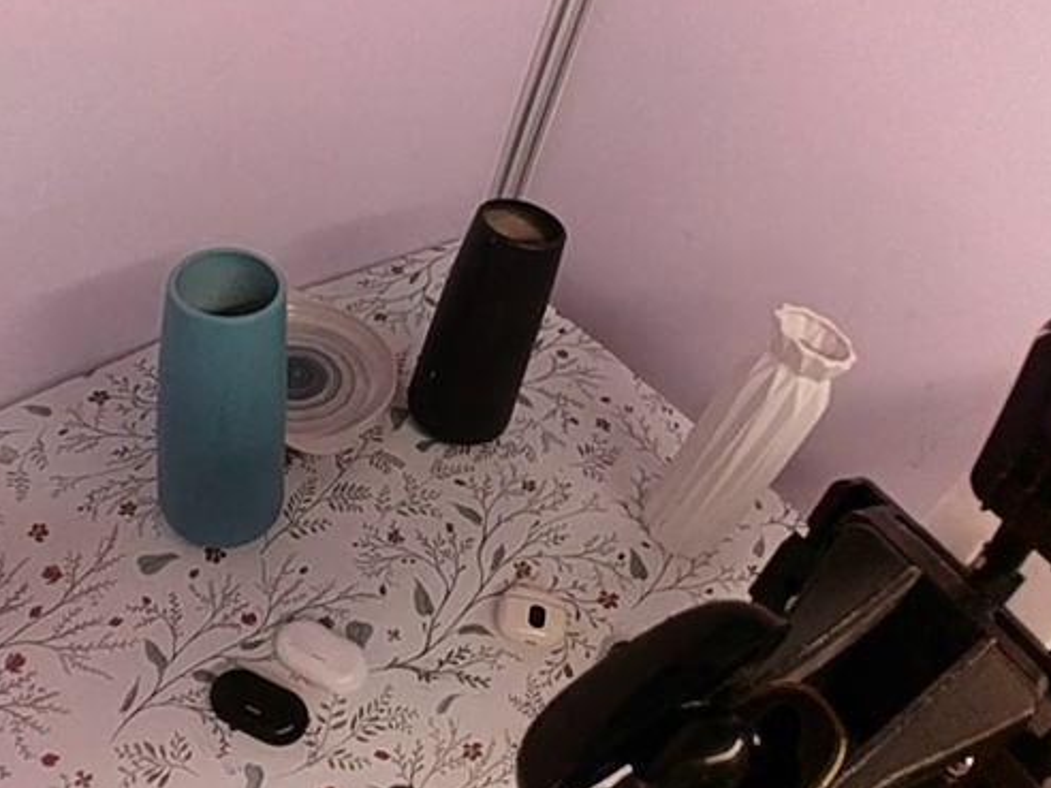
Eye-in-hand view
1. distance camera the white ribbed vase at pixel <767, 411>
Looks like 0.522 m.
2. Which is closer to where the photo was taken from, the teal vase at pixel <221, 359> or the black vase at pixel <488, 321>?
The nearer one is the teal vase.
3. Not the length, the width: how wide is the white ribbed vase at pixel <767, 411>?
Roughly 0.077 m.
4. i wonder if the black vase at pixel <488, 321> is wider than 0.04 m
yes
